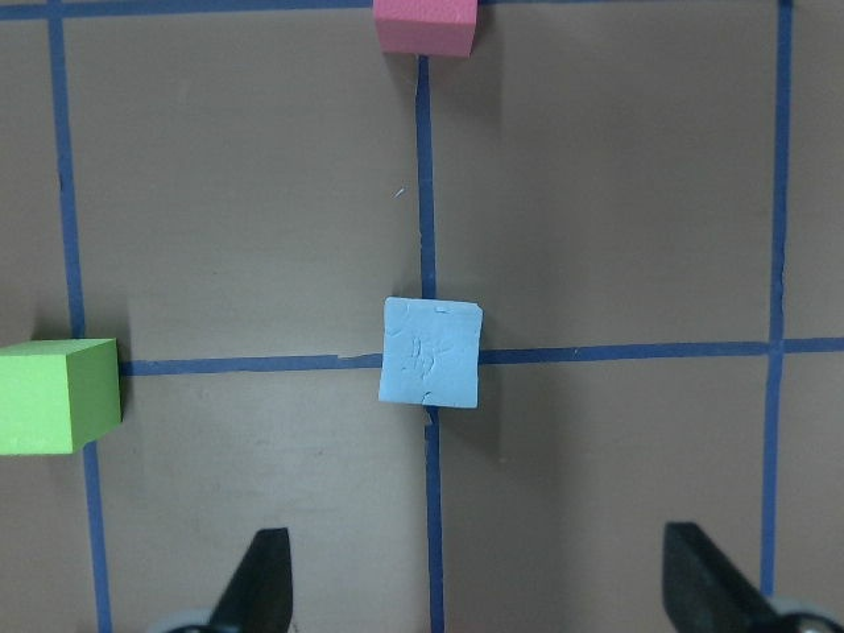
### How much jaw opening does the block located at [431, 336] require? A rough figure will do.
I'd put it at 2 inches.

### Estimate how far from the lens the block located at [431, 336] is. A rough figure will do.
It's roughly 14 inches from the lens.

